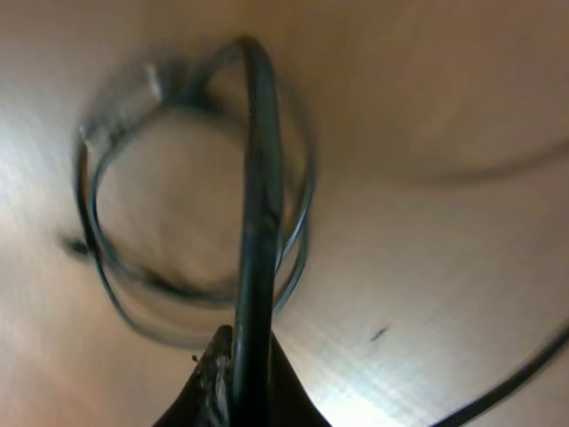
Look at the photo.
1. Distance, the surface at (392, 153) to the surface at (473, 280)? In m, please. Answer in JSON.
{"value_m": 0.094}
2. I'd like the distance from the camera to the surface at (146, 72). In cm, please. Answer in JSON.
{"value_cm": 25.8}
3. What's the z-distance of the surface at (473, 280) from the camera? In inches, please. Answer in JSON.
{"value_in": 9.9}
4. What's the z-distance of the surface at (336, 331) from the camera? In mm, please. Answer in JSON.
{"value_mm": 276}
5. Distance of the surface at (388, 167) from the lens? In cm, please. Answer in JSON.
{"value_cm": 24.4}
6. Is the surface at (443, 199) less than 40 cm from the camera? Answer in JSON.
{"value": true}
